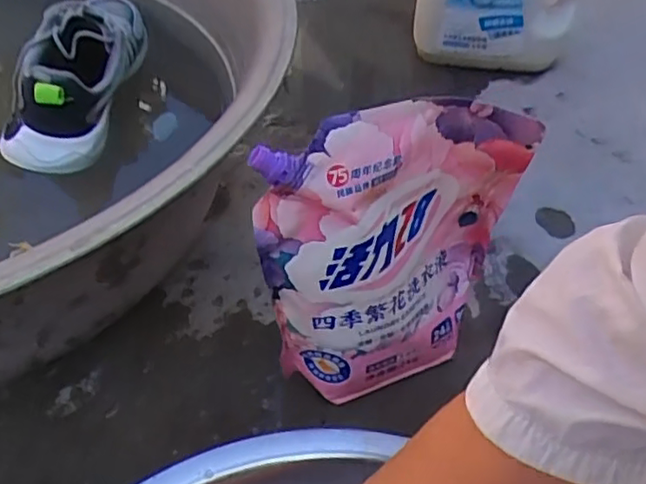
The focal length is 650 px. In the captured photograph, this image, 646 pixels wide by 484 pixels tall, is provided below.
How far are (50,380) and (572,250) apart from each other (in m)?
0.475

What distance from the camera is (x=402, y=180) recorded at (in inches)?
18.05

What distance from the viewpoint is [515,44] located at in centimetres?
91.4

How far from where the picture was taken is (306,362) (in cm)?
55.2

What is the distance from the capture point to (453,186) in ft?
1.656

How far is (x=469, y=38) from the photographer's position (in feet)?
3.017

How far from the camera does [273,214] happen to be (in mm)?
442

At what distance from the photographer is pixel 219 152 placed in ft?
1.468

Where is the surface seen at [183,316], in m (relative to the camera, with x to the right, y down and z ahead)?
(-0.134, 0.072, 0.631)

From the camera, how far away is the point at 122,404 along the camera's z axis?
1.843 feet

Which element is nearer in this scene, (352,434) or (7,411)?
(352,434)

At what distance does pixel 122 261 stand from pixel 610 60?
853 millimetres

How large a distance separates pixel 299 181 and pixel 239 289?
25.8cm

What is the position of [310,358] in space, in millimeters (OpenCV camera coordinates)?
(-10, 98, 541)

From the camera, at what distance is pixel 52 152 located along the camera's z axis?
644 millimetres

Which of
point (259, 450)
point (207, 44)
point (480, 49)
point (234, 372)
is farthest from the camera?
point (480, 49)

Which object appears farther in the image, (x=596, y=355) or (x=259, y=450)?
(x=259, y=450)

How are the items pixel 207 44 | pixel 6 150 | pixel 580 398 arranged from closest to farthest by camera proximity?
pixel 580 398 < pixel 6 150 < pixel 207 44

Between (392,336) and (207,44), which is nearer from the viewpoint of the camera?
(392,336)

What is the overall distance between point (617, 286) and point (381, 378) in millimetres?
341

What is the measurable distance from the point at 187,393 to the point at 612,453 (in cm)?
39.7

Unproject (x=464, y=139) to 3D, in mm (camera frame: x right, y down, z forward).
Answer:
(103, -74, 463)

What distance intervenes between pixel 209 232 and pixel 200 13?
26.1cm
